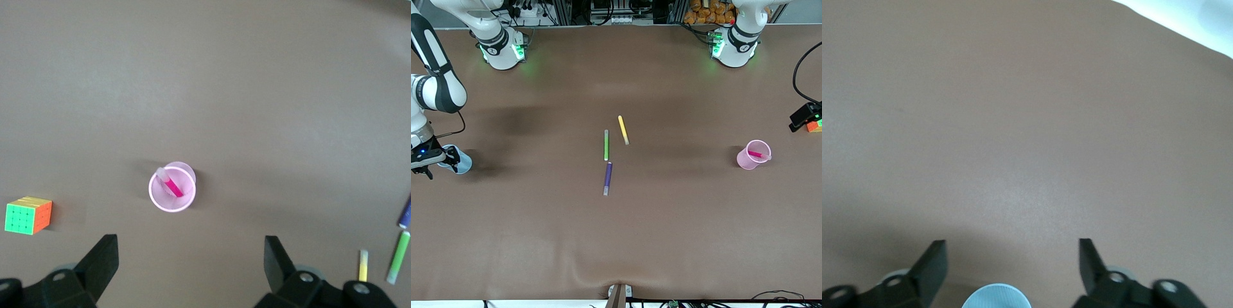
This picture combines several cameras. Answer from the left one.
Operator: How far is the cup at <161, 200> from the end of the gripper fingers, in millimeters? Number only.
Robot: 354
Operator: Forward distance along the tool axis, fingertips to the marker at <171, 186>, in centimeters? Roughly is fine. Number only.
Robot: 34
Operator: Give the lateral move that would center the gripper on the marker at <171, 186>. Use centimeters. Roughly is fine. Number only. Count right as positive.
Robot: -6
